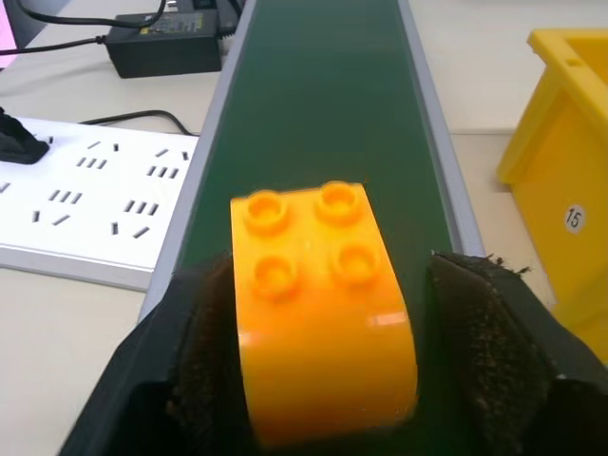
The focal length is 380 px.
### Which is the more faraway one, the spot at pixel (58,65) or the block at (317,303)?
The spot at pixel (58,65) is deeper.

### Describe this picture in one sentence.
Two dark gripper fingers are around an orange studded block above a dark green strip, with a white power strip on the left and a yellow bin on the right.

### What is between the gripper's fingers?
An orange toy block with studs

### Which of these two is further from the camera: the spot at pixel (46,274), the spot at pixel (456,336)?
That would be the spot at pixel (46,274).

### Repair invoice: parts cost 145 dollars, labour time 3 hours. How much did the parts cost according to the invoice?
145 dollars

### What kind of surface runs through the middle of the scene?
A dark green strip with grey edges, like a small conveyor belt, runs across a pale tabletop.

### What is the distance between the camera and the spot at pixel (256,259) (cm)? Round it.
Roughly 8 centimetres from the viewpoint.

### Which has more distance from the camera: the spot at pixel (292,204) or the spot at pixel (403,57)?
the spot at pixel (403,57)

